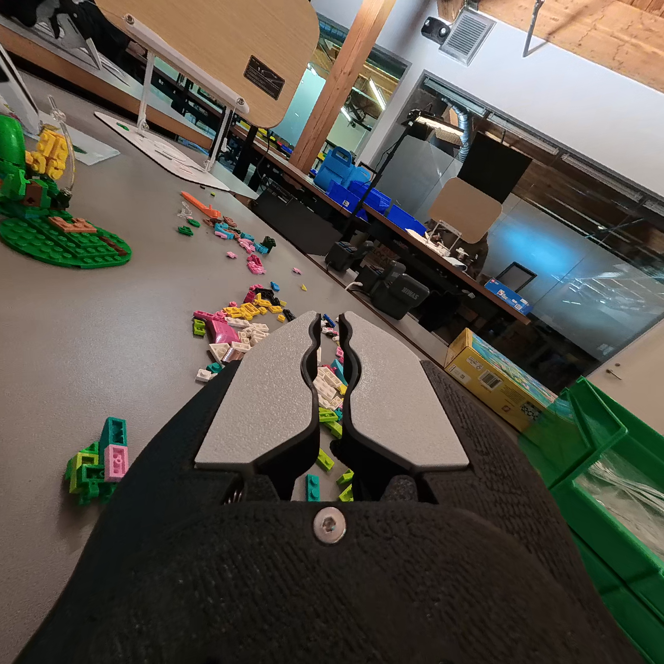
How far is the spot at pixel (x=600, y=310) from where the picture was taken in centimeters? Answer: 312cm.
Can you estimate how far the loose coloured plastic bricks at pixel (x=248, y=312) is from the spot at pixel (x=91, y=428) in centimeters? Answer: 16cm.
Tell me how far into the scene the loose coloured plastic bricks at pixel (x=248, y=312) sits, measured from the camera. Give it in centimeters. Answer: 28cm.
So how far away from us is the spot at pixel (x=87, y=290) in this picture in centimeters? Answer: 20cm.
Is the distance from the camera to the spot at pixel (x=640, y=454) smaller than the distance from the camera to the spot at pixel (x=229, y=320)? Answer yes or no. Answer: No.
Which has the lower depth value, the spot at pixel (x=342, y=88) or the spot at pixel (x=91, y=428)? Answer: The spot at pixel (x=91, y=428).
